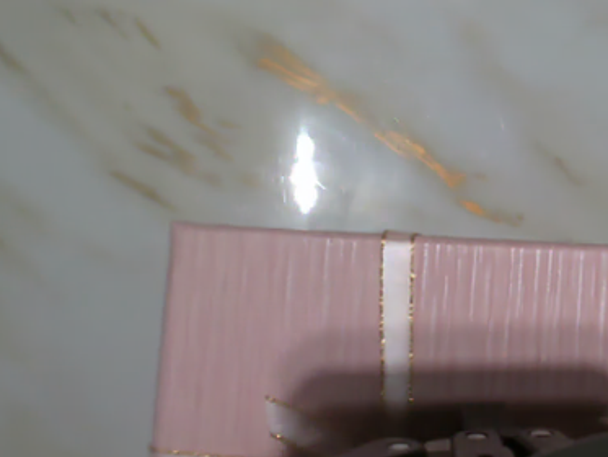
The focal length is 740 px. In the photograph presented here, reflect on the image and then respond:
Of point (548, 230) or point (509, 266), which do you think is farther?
point (548, 230)

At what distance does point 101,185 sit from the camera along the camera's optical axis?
306mm

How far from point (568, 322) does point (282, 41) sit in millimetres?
168

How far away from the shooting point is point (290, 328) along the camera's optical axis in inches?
8.14

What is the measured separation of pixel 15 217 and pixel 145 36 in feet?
0.29

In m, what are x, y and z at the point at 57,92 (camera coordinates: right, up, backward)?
(-0.099, 0.055, -0.309)

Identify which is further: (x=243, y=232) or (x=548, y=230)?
(x=548, y=230)

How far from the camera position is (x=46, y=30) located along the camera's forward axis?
311mm

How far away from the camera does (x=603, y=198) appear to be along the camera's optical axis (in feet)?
0.97

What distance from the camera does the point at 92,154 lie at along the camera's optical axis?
307 millimetres

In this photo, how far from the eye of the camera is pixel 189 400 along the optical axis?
0.21 m

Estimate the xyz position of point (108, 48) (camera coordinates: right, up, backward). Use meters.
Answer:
(-0.079, 0.073, -0.310)

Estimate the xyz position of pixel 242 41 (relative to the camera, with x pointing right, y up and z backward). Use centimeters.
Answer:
(-2.5, 7.6, -30.8)

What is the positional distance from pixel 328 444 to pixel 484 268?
0.216 feet

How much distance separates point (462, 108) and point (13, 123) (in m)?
0.18

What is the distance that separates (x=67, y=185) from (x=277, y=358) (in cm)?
14.3

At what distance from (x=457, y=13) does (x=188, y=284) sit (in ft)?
0.55

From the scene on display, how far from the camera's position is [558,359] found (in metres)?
0.20

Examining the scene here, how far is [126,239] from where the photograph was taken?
30.4 cm

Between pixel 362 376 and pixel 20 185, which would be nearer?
pixel 362 376

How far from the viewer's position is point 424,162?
301 mm
